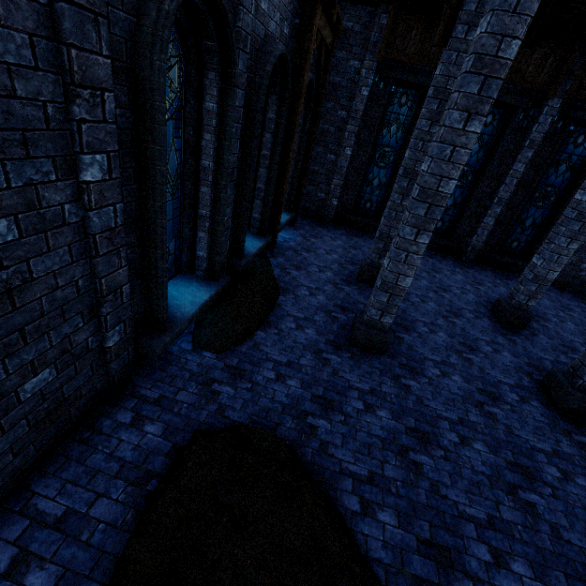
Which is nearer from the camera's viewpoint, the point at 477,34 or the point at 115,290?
the point at 115,290

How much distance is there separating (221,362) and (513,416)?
519 centimetres

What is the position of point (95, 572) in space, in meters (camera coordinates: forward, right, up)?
(2.58, -1.72, -2.44)

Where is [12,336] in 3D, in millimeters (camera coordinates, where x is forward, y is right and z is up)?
(2453, -2313, -359)

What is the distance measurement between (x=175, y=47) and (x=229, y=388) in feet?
15.4

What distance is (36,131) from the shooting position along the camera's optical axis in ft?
7.14

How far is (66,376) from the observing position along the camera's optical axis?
315 centimetres

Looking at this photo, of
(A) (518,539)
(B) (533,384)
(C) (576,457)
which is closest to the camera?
(A) (518,539)

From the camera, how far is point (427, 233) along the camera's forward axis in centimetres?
485

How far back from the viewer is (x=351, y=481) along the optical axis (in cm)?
374

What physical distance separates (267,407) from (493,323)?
7035 mm

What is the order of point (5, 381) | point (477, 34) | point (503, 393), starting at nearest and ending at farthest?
point (5, 381)
point (477, 34)
point (503, 393)

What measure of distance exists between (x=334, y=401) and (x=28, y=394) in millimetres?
3779

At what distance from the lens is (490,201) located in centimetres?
1146

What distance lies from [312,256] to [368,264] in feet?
6.35

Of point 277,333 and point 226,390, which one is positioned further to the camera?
point 277,333

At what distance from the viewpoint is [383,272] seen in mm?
5336

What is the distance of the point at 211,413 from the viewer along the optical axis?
13.6 ft

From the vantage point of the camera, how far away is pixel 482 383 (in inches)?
233

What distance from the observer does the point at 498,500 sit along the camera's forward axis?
12.9 feet

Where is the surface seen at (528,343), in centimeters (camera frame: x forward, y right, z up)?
(769, 600, -130)

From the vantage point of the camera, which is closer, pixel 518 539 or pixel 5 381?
pixel 5 381

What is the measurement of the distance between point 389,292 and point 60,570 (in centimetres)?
529
